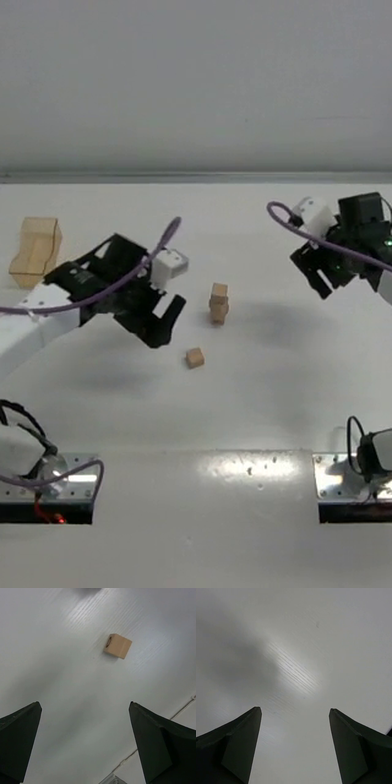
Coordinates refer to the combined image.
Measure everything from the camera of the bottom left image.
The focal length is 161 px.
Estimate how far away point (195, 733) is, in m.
0.075
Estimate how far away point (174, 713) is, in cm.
31.7
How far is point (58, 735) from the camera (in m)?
0.299
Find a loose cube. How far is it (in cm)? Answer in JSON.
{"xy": [117, 646], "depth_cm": 23.6}
